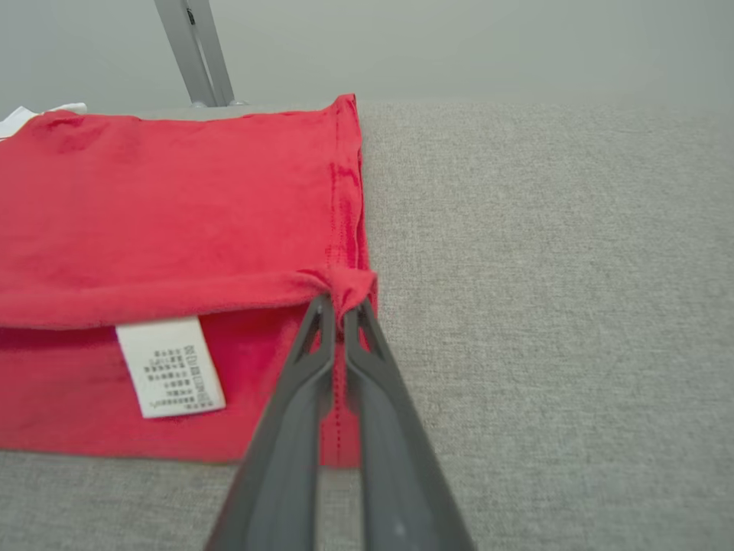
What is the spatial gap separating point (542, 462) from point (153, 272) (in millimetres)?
180

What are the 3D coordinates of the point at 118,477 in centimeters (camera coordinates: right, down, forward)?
(-8.8, 7.2, 12.4)

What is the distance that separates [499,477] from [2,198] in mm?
308

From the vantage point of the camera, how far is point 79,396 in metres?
0.13

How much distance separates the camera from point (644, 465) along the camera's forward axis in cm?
13.5

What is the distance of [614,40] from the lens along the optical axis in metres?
0.55

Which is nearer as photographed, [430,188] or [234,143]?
[430,188]

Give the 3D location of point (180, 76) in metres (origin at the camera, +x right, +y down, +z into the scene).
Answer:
(-0.300, -0.322, 0.576)

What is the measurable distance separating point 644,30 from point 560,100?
38.4 cm

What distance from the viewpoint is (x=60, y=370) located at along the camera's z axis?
0.13 meters

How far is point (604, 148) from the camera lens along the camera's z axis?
25.8 centimetres

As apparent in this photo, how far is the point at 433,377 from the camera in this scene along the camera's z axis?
151 millimetres

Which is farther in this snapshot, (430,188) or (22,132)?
(22,132)

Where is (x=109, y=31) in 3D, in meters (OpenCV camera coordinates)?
(-0.388, -0.371, 0.520)

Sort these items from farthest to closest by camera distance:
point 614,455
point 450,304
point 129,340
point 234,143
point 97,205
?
point 234,143
point 97,205
point 450,304
point 614,455
point 129,340

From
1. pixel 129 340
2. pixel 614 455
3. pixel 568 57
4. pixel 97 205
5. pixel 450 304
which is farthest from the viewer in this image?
pixel 568 57

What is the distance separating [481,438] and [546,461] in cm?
2.2

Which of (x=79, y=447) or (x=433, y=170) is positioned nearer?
(x=79, y=447)

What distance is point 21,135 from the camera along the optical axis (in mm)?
257

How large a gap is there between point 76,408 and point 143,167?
0.542ft

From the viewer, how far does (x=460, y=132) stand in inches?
10.68

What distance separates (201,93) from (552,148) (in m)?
0.57

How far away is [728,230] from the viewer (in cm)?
21.0
